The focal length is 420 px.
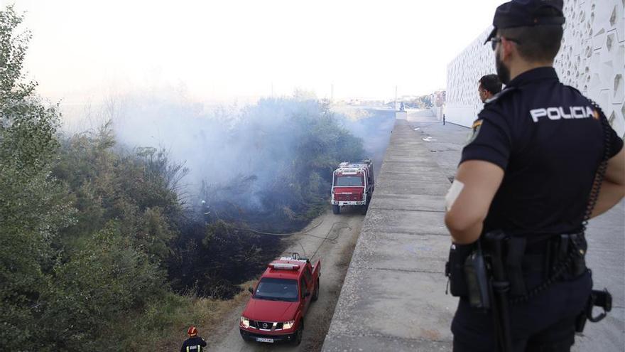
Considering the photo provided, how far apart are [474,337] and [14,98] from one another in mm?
8166

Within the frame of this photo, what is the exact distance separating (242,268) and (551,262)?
43.9 feet

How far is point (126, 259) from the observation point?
10.2 meters

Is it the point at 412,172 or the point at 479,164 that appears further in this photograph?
the point at 412,172

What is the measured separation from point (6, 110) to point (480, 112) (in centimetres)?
785

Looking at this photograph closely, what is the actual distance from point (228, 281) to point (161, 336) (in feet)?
11.2

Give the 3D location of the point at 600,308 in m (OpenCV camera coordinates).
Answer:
(3.54, 1.63, 5.13)

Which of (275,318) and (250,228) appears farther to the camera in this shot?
(250,228)

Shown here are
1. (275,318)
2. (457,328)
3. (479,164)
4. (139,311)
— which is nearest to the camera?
(479,164)

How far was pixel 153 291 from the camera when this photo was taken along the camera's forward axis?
11.5m

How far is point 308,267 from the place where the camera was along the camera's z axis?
11039 millimetres

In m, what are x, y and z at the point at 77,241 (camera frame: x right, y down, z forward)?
(-5.78, 1.61, 10.27)

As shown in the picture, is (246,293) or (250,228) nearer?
(246,293)

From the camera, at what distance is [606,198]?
1.99 metres

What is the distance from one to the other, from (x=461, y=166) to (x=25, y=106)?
8021mm

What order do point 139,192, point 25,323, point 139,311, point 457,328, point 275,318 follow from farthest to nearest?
point 139,192 > point 139,311 > point 275,318 > point 25,323 > point 457,328

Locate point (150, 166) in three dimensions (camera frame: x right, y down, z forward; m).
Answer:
(-6.37, -0.36, 16.45)

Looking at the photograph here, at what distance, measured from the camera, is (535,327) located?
1.66 m

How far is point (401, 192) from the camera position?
1334 centimetres

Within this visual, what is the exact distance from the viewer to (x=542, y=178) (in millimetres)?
1588

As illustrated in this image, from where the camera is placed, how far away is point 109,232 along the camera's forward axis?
8.57 metres

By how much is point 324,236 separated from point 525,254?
16.2m

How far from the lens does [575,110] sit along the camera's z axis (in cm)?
167
